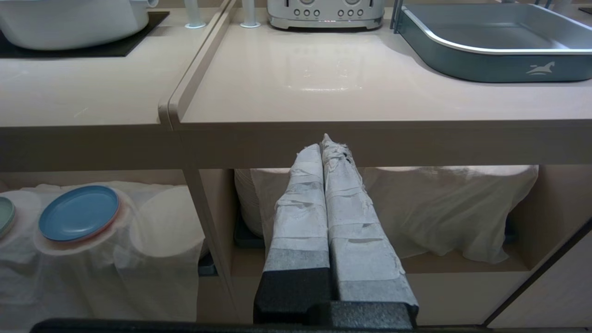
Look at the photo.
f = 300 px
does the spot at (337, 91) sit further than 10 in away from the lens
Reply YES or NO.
YES

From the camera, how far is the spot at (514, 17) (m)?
about 0.755 m

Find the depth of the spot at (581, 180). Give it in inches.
about 25.6 in

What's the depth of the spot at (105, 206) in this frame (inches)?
about 32.9 in

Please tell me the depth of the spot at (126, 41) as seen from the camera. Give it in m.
about 0.701 m

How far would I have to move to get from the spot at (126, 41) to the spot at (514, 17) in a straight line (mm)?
about 976 mm

